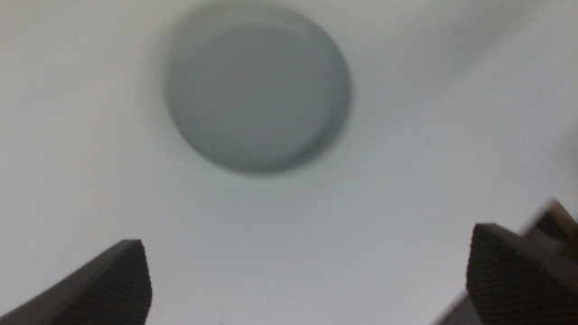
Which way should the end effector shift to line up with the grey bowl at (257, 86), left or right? left
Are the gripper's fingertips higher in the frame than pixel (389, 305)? yes
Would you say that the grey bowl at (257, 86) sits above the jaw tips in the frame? yes
